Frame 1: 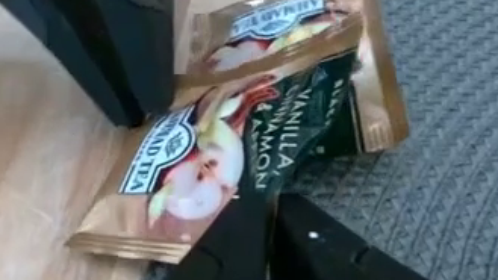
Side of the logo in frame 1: left.
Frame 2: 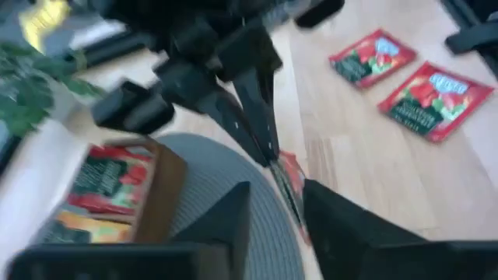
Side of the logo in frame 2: right.
